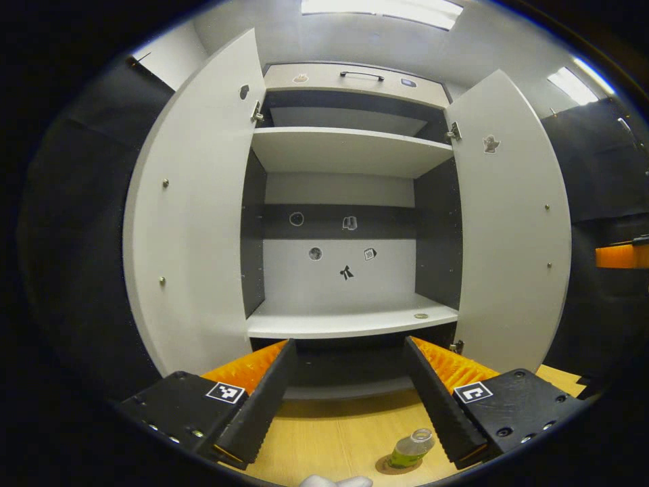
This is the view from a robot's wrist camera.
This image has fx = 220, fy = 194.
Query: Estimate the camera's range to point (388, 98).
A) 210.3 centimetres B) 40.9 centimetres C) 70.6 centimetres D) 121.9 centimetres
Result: B) 40.9 centimetres
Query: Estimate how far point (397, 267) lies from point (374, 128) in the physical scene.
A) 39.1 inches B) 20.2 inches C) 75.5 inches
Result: B) 20.2 inches
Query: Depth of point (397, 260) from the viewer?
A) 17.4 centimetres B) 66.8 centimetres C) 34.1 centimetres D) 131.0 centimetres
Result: B) 66.8 centimetres
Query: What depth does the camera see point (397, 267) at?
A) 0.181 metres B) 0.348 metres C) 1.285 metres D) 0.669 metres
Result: D) 0.669 metres
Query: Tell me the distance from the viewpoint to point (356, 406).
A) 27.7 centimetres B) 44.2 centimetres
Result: B) 44.2 centimetres
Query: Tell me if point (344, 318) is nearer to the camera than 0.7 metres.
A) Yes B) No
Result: A) Yes
